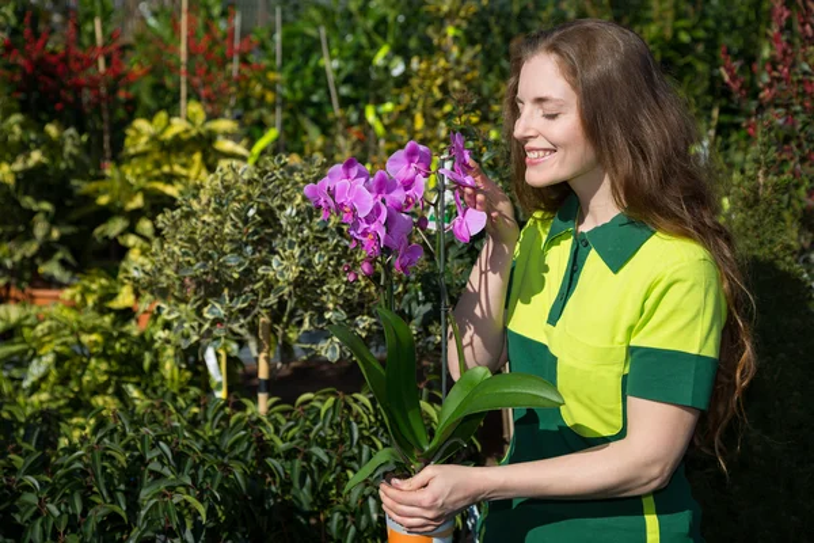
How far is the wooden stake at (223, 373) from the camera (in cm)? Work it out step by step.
Edge pixels: (223, 348), (225, 399)
Actual size ≈ 16.9 cm
Size in pixels = √((225 − 223)² + (399 − 348)²) = 51 px
Focal length ≈ 960 px
Distance = focal length × actual size / size in pixels = 960 × 16.9 / 51 = 318.1 cm
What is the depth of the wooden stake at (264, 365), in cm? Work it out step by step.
Edge pixels: (265, 316), (262, 415)
Actual size ≈ 30.5 cm
Size in pixels = √((265 − 262)² + (415 − 316)²) = 99 px
Distance = focal length × actual size / size in pixels = 960 × 30.5 / 99 = 295.8 cm
